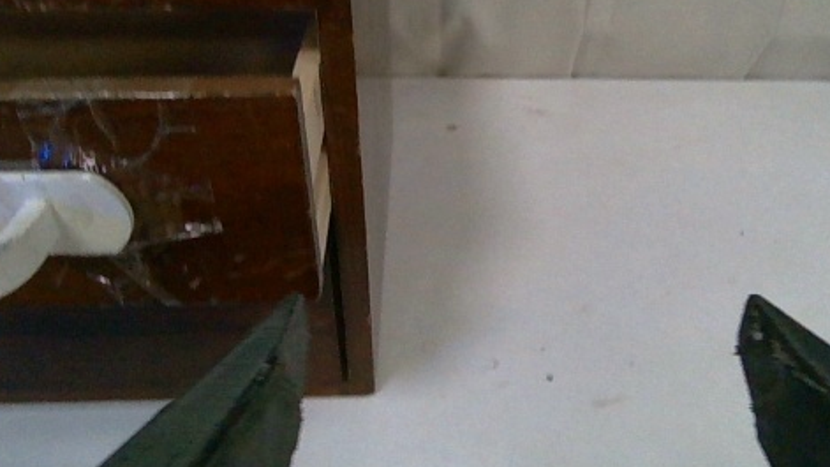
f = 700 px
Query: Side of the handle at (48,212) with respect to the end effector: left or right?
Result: Left, that's it.
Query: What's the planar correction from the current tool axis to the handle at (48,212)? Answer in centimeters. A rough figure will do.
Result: You'd move 13 centimeters left and 5 centimeters down.
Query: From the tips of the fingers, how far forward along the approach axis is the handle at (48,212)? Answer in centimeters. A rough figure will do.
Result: About 9 centimeters along the axis.
